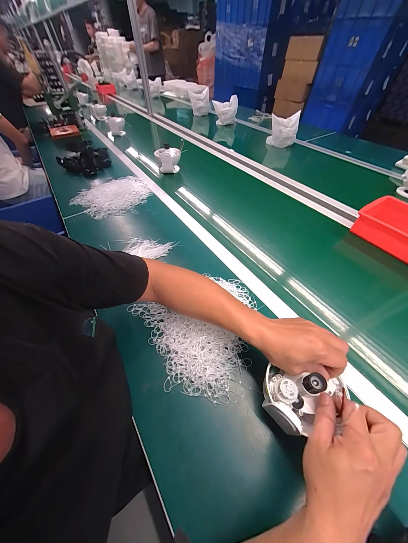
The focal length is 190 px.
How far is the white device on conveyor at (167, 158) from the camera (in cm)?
88.4
